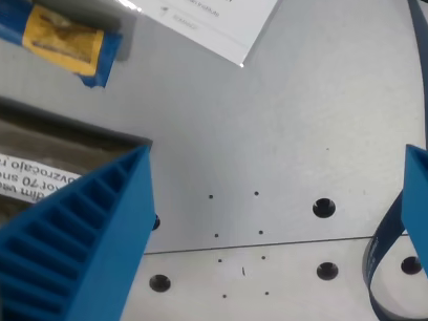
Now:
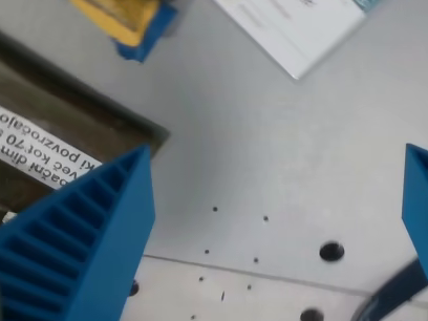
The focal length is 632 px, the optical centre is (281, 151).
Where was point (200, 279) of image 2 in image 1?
[219, 261]
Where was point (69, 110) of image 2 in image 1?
[64, 143]
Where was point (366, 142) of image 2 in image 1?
[320, 102]
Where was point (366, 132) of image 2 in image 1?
[317, 94]
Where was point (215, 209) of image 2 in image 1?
[211, 196]
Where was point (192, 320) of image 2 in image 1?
[224, 299]
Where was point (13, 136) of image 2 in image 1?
[26, 178]
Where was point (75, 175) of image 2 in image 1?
hidden
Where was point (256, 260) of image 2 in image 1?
[261, 232]
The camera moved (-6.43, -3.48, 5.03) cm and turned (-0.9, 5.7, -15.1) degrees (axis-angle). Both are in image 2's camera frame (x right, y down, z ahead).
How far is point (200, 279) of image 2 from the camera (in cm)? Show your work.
In image 1: (219, 261)
Lens distortion: small
Corrected for the turn = (219, 261) rotated by (0.9, -5.7, 15.1) degrees = (130, 224)
Disparity in x = 130 - 200 = -70 px
Pixels from centre = 130 - 281 = -151 px
Depth = (focal length * move right - pixels from centre * move ahead) / disparity = (632 * (-6.43) - (-151) * 5.03) / (-70) = (-4063.76 - (-759.53)) / (-70) = -3304.23 / (-70) = 47.2 cm
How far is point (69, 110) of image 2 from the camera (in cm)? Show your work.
In image 1: (64, 143)
Lens distortion: small
Corrected for the turn = (64, 143) rotated by (0.9, -5.7, 15.1) degrees = (3, 66)
Disparity in x = 3 - 69 = -66 px
Pixels from centre = 3 - 281 = -278 px
Depth = (focal length * move right - pixels from centre * move ahead) / disparity = (632 * (-6.43) - (-278) * 5.03) / (-66) = (-4063.76 - (-1398.34)) / (-66) = -2665.42 / (-66) = 40.4 cm
